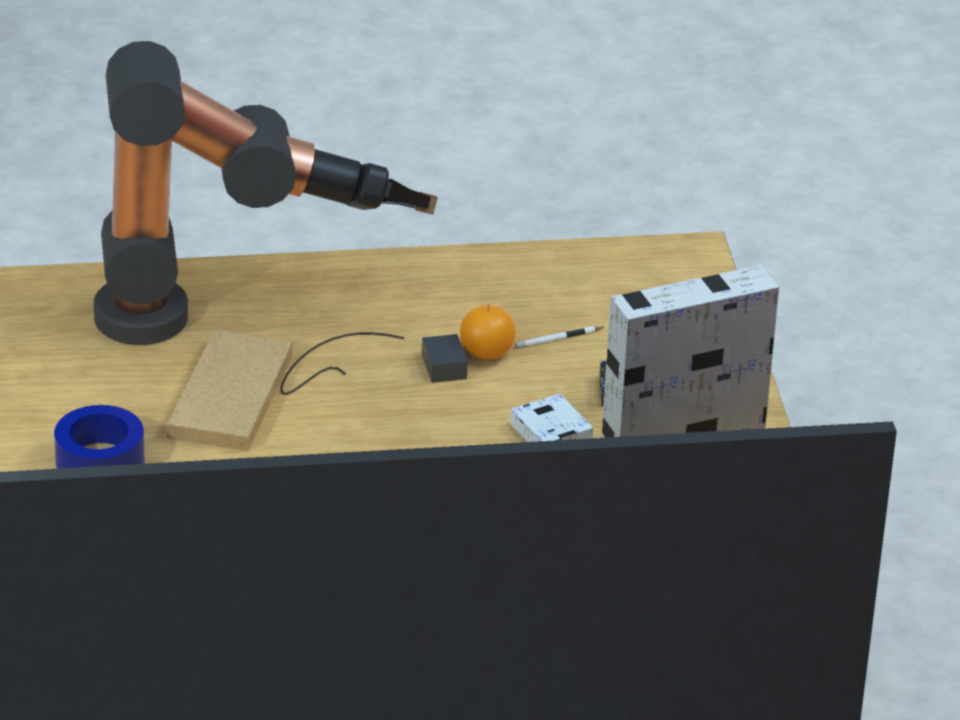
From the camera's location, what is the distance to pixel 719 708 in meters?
4.36

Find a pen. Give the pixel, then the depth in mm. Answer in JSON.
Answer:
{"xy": [556, 337], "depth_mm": 4807}

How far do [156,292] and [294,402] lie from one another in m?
0.24

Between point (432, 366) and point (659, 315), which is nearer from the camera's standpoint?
point (659, 315)

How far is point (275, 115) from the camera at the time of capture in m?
4.73

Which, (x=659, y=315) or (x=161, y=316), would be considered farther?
(x=161, y=316)

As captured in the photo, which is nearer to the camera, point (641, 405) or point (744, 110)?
point (641, 405)

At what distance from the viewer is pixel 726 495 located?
416.7cm

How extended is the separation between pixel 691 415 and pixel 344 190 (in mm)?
581

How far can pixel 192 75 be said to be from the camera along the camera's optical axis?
21.597ft

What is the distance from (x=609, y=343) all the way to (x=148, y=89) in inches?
26.88

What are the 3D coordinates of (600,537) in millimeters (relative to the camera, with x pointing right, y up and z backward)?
(143, -210, -4178)

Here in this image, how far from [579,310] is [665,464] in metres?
0.77

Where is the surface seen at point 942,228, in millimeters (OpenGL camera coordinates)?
(818, 232, -6240)

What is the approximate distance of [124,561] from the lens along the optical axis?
4.10 m

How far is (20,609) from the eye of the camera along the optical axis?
4.12 meters

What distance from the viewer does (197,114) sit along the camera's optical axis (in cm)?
462.0

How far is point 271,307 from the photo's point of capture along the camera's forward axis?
4855 mm
